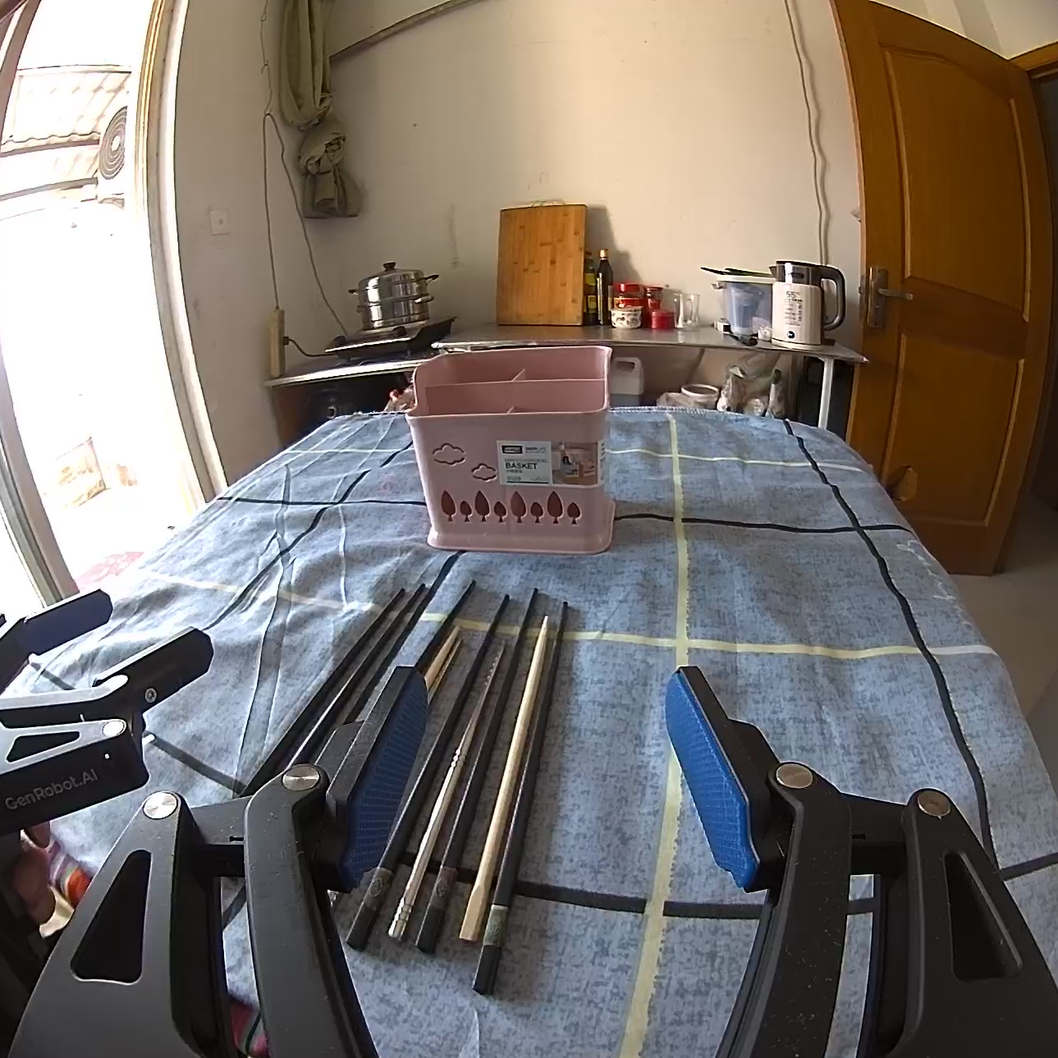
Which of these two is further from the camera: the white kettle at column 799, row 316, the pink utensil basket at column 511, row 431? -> The white kettle sits farther back.
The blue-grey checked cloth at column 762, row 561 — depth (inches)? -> Roughly 13.3 in.
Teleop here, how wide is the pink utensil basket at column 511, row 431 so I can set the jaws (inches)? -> roughly 5.5 in
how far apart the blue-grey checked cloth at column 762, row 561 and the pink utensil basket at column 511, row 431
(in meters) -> About 0.200 m, straight-line.
